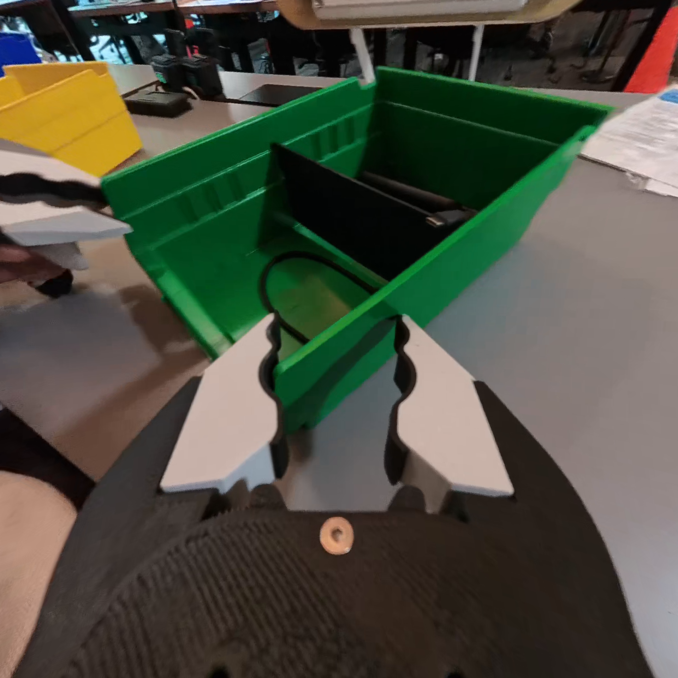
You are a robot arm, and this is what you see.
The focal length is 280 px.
proximity winner the point at (546, 463) vs the point at (117, 397)	point at (546, 463)
the point at (254, 256) z-depth (cm)	28.7
camera depth of the point at (188, 206) (cm)	23.1
the point at (546, 463)–the point at (178, 75) distance (cm)	87.9
the point at (254, 256) / the point at (117, 397) distance (cm)	16.8
Distance (the point at (188, 206), the point at (194, 489)) (cm)	23.8
the point at (194, 489) camera distance (cm)	6.1
the point at (308, 410) observed depth (cm)	16.1
